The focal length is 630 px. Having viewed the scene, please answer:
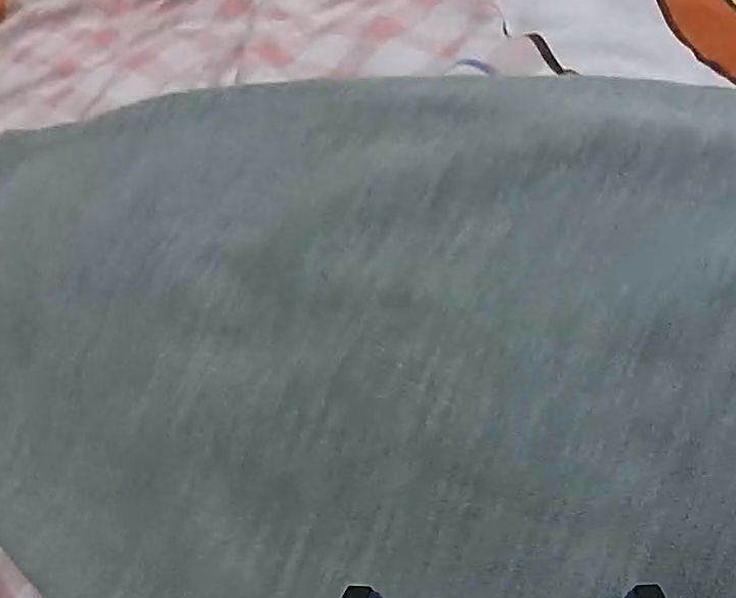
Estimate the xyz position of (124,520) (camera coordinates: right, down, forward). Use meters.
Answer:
(-0.068, 0.055, 0.153)

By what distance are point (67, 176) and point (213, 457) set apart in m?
0.143

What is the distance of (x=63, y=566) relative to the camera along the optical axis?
0.158m

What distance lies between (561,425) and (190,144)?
0.146 meters

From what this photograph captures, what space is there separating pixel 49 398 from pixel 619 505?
16.7 centimetres

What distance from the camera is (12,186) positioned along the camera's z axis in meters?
0.241

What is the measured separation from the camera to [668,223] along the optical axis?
12.7 centimetres

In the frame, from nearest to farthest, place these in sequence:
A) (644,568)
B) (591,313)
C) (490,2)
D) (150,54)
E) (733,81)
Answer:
(644,568), (591,313), (733,81), (490,2), (150,54)

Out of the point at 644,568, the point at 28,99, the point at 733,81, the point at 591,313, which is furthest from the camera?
the point at 28,99

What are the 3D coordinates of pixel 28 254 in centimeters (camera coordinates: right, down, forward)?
(-12.9, -2.3, 21.4)

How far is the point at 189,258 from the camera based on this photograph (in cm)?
17.2

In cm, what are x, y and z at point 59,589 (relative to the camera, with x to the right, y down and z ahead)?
(-9.6, 7.8, 15.7)

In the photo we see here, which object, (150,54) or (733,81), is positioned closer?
(733,81)

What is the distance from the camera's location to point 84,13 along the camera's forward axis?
15.53 inches

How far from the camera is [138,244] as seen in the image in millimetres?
185

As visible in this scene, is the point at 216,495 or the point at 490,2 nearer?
the point at 216,495

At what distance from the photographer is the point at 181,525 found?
0.142m

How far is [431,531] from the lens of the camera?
11.6 cm

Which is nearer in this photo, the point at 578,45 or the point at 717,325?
the point at 717,325

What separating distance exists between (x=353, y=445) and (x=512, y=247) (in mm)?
55

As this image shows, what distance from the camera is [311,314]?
14.7 cm

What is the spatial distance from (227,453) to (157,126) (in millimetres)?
126

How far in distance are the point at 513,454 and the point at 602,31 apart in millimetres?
163
